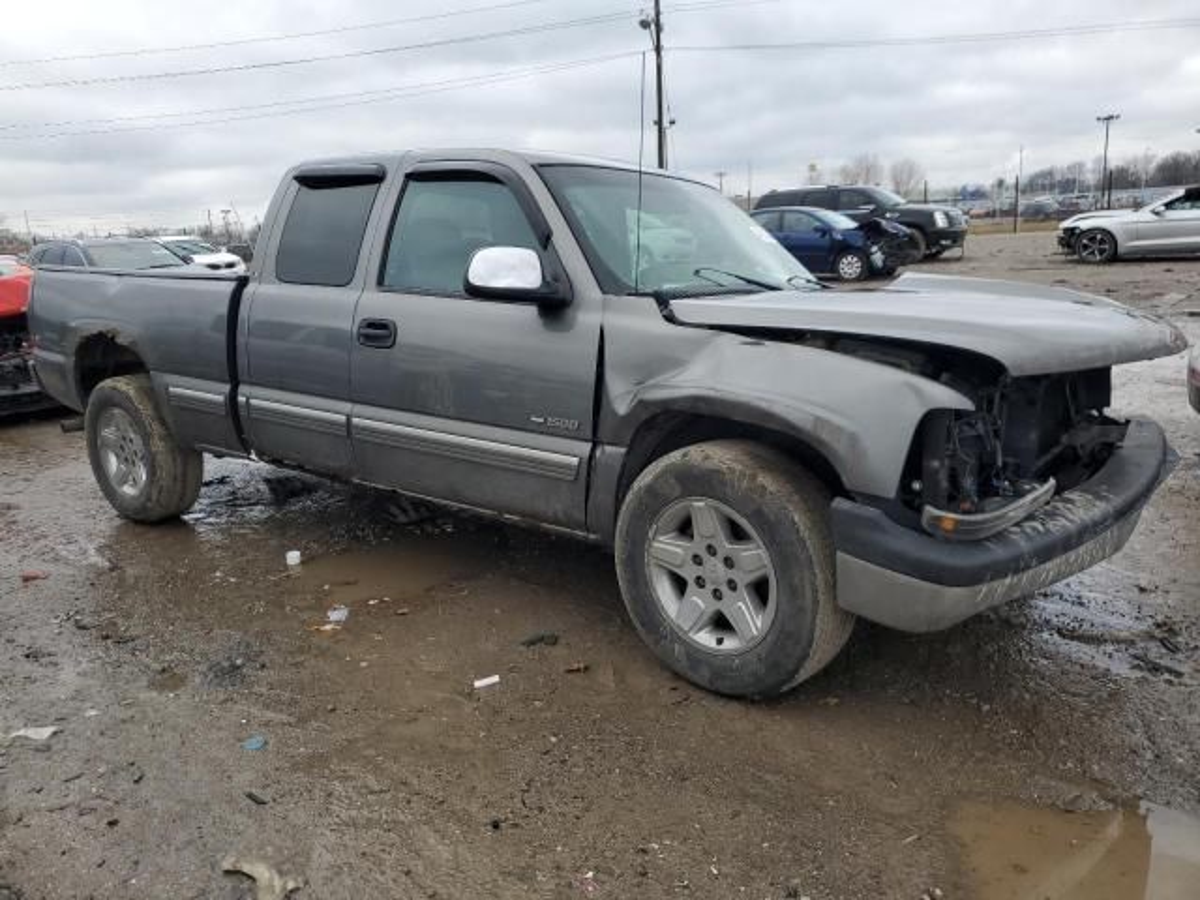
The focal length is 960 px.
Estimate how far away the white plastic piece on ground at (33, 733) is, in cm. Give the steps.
Endpoints: (6, 736), (57, 733)
Real size ≈ 17.0 cm
Apparent size = √((57 − 6)² + (736 − 733)²) = 51 px
Distance = focal length × real size ÷ apparent size = 960 × 17.0 ÷ 51 = 320.0 cm
